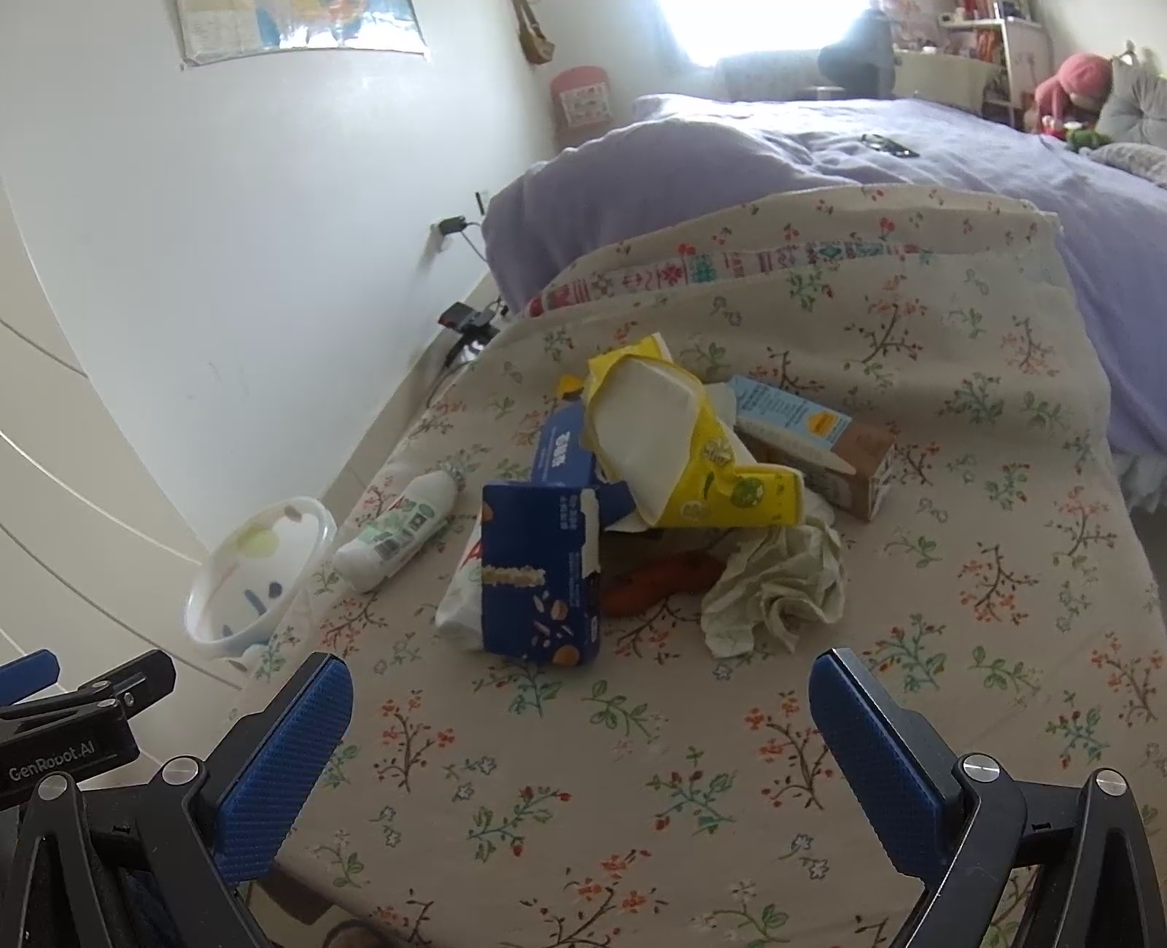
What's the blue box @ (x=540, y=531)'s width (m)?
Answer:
0.054 m
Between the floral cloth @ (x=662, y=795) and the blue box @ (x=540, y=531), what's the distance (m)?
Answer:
0.124 m
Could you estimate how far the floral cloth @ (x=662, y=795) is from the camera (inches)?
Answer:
6.5 in
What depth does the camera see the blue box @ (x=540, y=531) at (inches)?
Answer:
8.4 in
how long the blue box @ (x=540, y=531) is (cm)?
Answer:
8.2 cm
